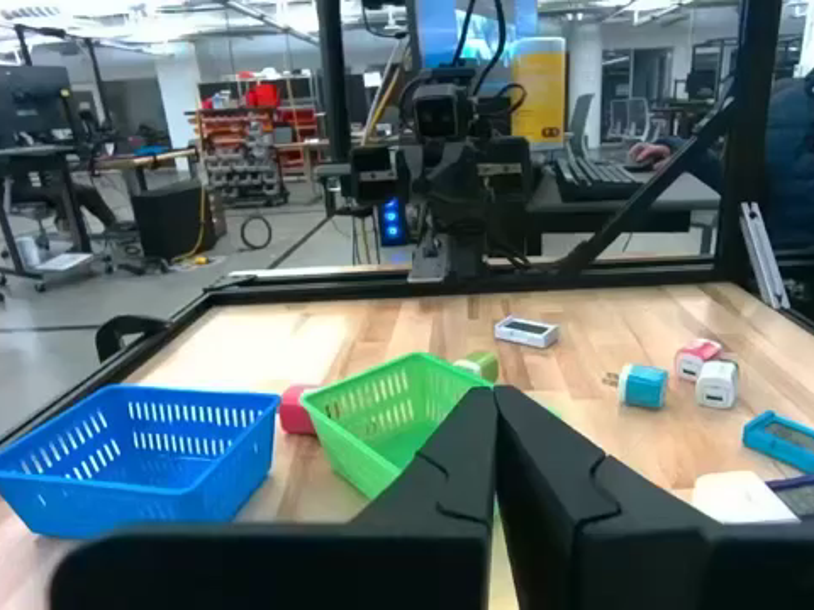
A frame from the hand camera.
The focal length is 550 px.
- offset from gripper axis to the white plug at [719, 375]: 21.2 centimetres right; 14.6 centimetres down.
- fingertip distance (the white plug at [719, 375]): 39.7 centimetres.
